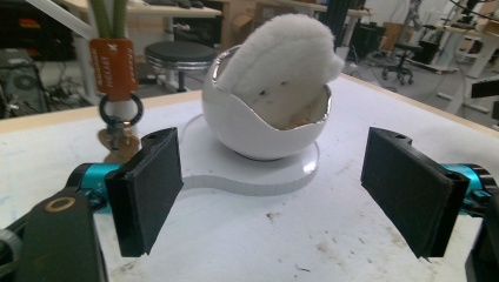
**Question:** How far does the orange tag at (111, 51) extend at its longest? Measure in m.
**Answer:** about 0.041 metres

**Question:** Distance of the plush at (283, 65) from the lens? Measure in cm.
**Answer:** about 22.1 centimetres

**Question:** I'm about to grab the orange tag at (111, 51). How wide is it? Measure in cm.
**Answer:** about 2.5 centimetres

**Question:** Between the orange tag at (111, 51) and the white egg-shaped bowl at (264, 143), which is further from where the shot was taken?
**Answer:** the white egg-shaped bowl

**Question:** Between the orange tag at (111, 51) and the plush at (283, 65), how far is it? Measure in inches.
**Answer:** about 5.2 inches

